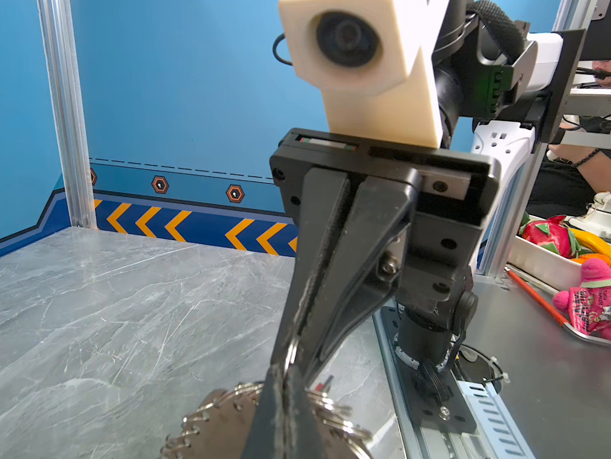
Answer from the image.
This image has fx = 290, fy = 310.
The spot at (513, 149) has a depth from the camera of 38.5 cm.
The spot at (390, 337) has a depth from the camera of 45.4 cm.
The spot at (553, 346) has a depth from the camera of 50.1 cm.
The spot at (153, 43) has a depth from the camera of 59.9 cm.
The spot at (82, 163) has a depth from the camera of 67.6 cm.
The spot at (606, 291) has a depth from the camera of 53.3 cm.
